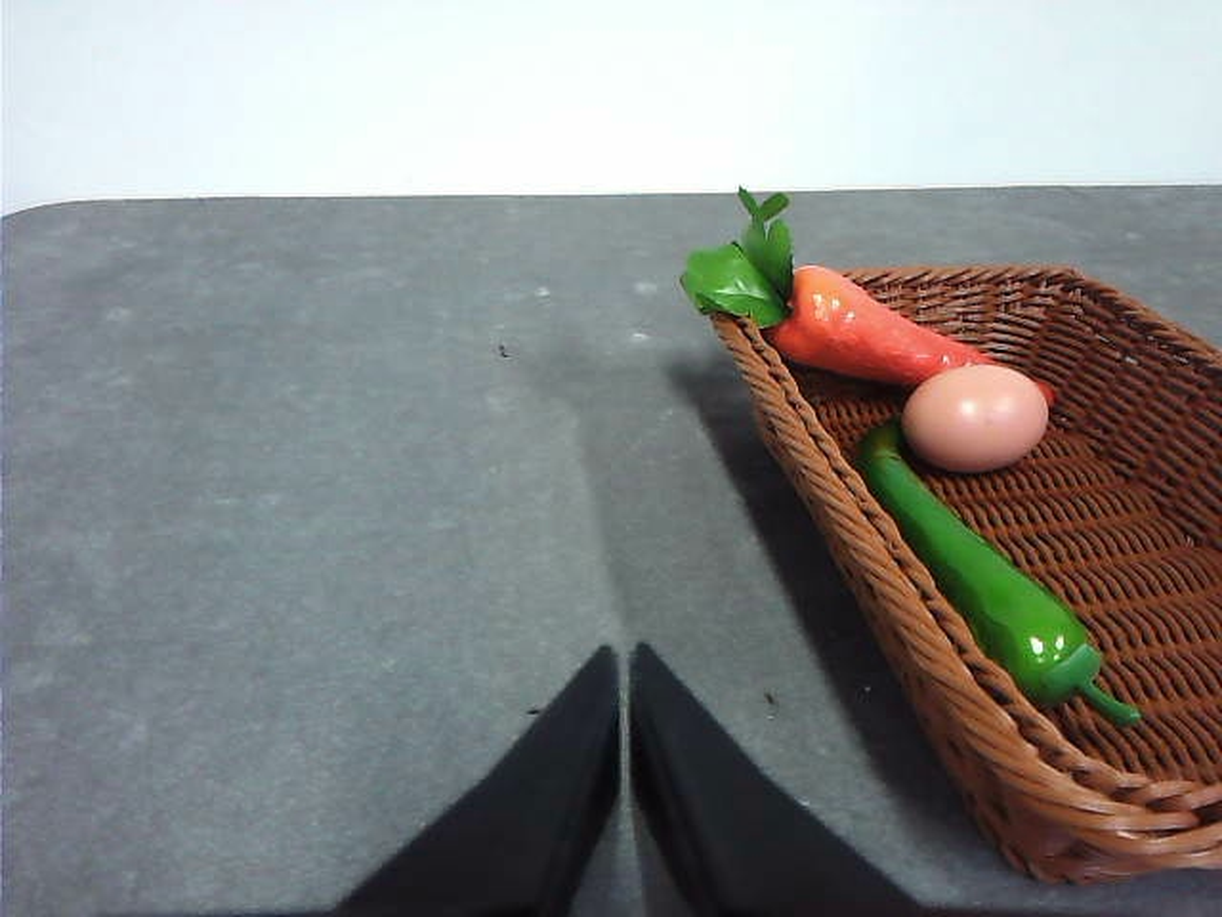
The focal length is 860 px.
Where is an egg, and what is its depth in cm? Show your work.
Location: (976, 415)
Edge pixels: (902, 418), (1047, 418)
Span in pixels = 1047 − 902 = 145 px
Physical span ≈ 5.6 cm
Depth = focal length × physical span / span in pixels = 860 × 5.6 / 145 = 33.2 cm
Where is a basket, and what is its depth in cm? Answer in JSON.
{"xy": [900, 631], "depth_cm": 21.7}
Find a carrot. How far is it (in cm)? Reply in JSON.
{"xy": [871, 335], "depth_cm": 37.6}
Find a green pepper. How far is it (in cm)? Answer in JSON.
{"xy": [976, 572], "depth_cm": 26.4}
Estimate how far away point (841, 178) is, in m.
0.788
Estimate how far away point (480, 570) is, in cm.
32.5
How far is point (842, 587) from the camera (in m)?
0.322
